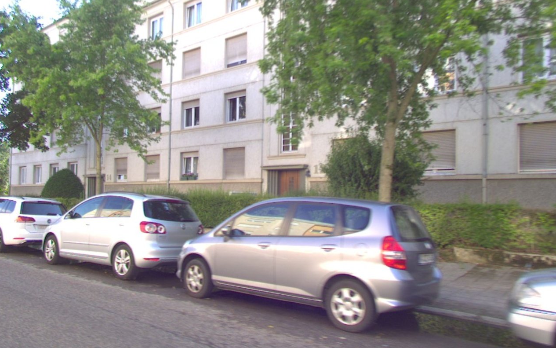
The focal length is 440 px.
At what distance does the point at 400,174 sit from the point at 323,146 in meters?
7.09

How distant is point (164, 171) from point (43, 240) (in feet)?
59.4

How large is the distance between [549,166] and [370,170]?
662cm

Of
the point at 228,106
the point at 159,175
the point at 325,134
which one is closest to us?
the point at 325,134

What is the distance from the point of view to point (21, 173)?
132ft

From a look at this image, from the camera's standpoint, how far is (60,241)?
8.82 meters

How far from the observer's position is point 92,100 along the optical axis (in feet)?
53.9

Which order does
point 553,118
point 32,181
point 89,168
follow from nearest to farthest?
point 553,118 → point 89,168 → point 32,181

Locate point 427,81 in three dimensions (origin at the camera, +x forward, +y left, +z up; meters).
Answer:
(12.88, -4.16, 2.51)

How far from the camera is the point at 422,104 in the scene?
12001mm

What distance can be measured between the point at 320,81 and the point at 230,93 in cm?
1677

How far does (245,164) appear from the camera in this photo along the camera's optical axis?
23061mm

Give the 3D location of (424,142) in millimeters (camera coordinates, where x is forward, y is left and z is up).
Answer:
(12815, -4081, 859)

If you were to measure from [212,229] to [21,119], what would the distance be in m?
27.7

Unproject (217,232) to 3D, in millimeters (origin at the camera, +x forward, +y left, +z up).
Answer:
(6189, 865, -813)

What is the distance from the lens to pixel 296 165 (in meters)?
20.9

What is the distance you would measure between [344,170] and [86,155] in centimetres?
2544

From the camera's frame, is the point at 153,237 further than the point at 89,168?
No

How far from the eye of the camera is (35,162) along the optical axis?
37.9 m

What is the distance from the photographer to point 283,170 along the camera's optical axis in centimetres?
2236

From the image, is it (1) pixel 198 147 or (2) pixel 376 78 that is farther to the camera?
(1) pixel 198 147

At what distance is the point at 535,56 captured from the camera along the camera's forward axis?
8154 mm

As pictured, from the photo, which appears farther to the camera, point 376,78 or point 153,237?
point 376,78
